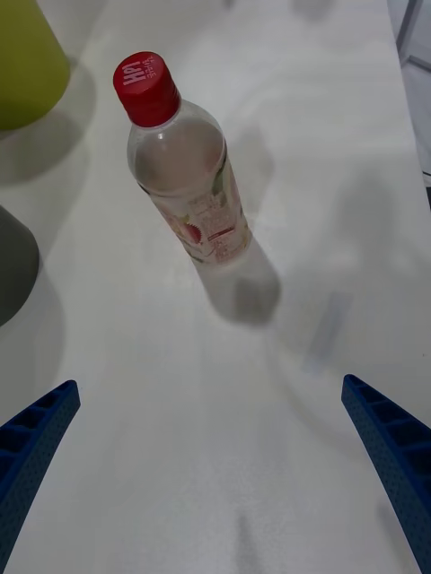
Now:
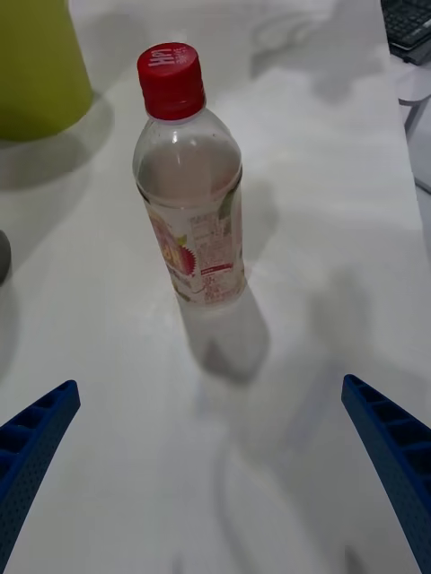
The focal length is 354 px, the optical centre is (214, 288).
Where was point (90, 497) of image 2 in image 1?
[153, 433]
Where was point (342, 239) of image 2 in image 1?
[337, 175]
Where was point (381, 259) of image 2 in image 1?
[376, 189]
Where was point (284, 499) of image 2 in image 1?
[307, 413]
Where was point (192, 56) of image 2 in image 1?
[160, 65]
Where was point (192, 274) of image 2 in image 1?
[200, 243]
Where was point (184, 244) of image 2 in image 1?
[188, 221]
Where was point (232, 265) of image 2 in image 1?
[234, 227]
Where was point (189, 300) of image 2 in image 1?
[202, 262]
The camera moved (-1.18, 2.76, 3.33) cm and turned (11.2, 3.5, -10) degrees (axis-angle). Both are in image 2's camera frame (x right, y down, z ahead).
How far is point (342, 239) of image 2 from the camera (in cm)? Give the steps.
In image 1: (337, 175)
Lens distortion: small
Without the rotation = (337, 175) rotated by (-11.2, -3.5, 10) degrees = (320, 268)
Disparity in y = 268 - 239 = 29 px
Pixels from centre = 268 - 288 = -20 px
Depth = (focal length * move down - pixels from centre * move ahead) / disparity = (354 * 2.76 - (-20) * 3.33) / 29 = (977.04 - (-66.6)) / 29 = 1043.64 / 29 = 36.0 cm
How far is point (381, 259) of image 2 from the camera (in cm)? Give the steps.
In image 1: (376, 189)
Lens distortion: small
Without the rotation = (376, 189) rotated by (-11.2, -3.5, 10) degrees = (355, 288)
Disparity in y = 288 - 259 = 29 px
Pixels from centre = 288 - 288 = 0 px
Depth = (focal length * move down - pixels from centre * move ahead) / disparity = (354 * 2.76 - 0 * 3.33) / 29 = (977.04 - 0) / 29 = 977.04 / 29 = 33.7 cm
